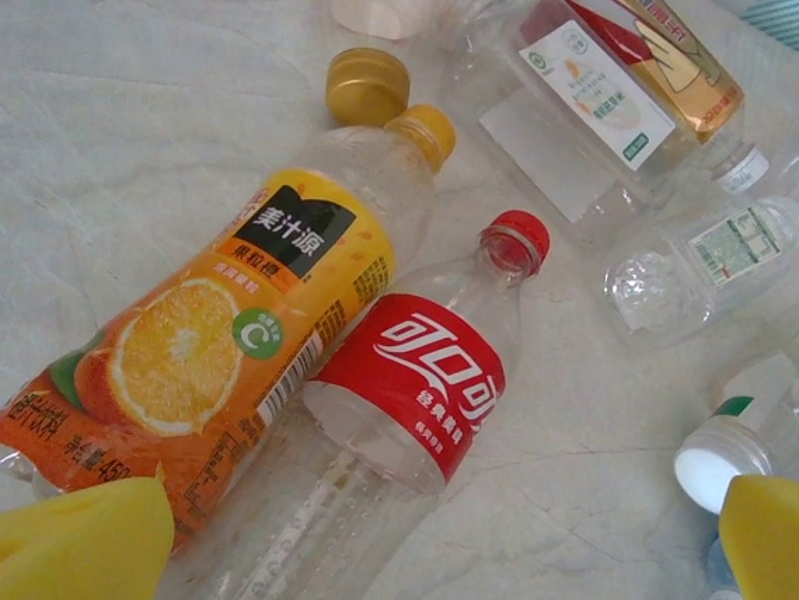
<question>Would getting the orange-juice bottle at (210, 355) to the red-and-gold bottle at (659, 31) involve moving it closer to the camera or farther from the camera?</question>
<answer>Farther.</answer>
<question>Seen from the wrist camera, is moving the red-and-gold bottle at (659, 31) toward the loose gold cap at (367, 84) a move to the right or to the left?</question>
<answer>Left.</answer>
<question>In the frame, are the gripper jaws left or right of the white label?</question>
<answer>Left.</answer>
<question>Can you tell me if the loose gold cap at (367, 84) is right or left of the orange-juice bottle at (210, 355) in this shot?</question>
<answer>Right.</answer>
